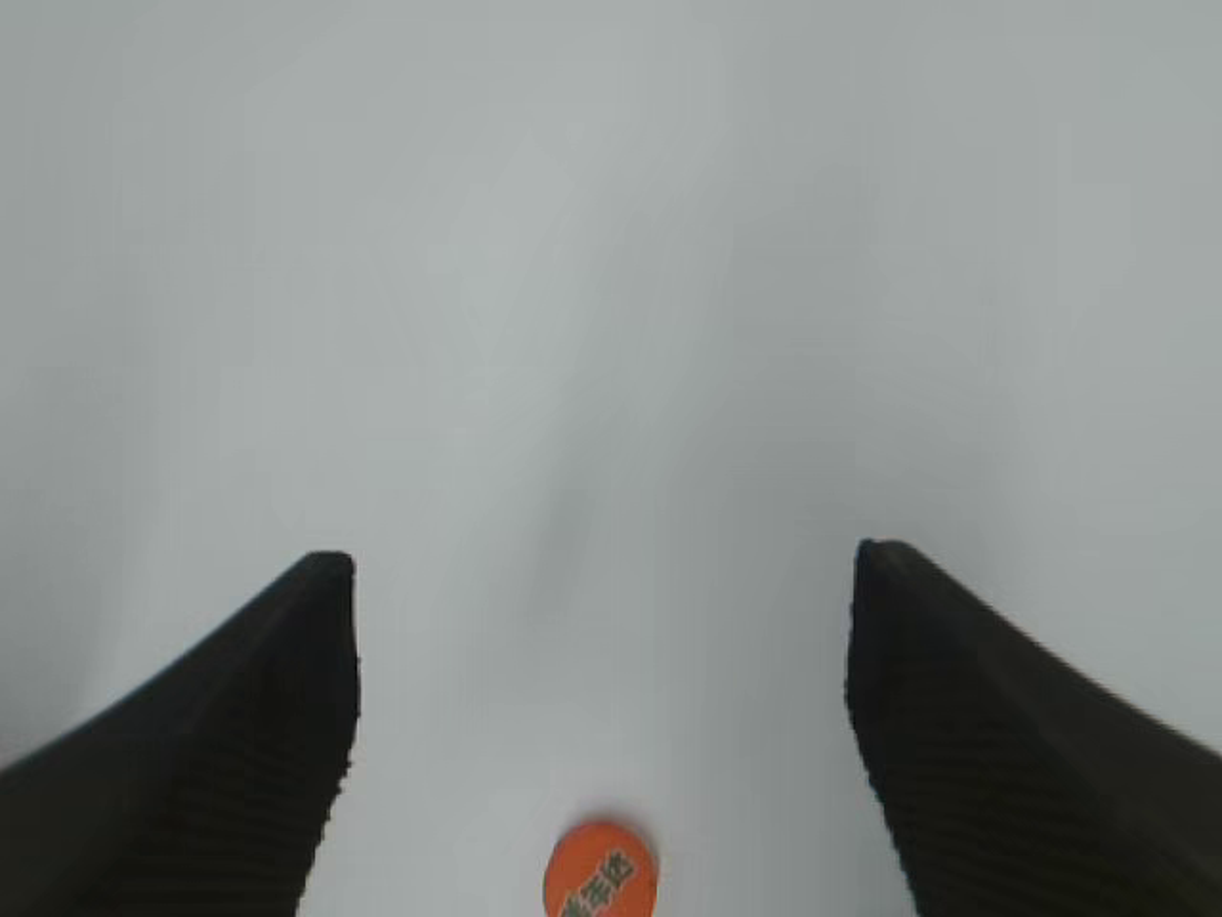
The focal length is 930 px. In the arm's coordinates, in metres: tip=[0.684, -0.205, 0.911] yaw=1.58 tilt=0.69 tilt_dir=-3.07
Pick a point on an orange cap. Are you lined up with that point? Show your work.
Orange cap: pixel (600, 870)
Where the gripper would land if lowered vertically: (625, 648)
Offset right in the image ≈ -0.007 m
Offset up in the image ≈ -0.053 m
Image right, in the arm's axes = (cos(yaw), sin(yaw)) = (cos(1.58), sin(1.58)) = (-0.009, 1.000)
Image up, in the arm's axes = (-sin(yaw), cos(yaw)) = (-1.000, -0.009)
Move = offset right * image right + offset up * image up = -0.007 * (-0.009, 1.000) + (-0.053) * (-1.000, -0.009) = (0.053, -0.007) m
Goal = tip + move = (0.684, -0.205) + (0.053, -0.007) = (0.737, -0.212) m
Length of the move = sqrt(0.053^2 + (-0.007)^2) = 0.053 m
Lined up (within 0.02 m)? 0.053 >= 0.02, so no
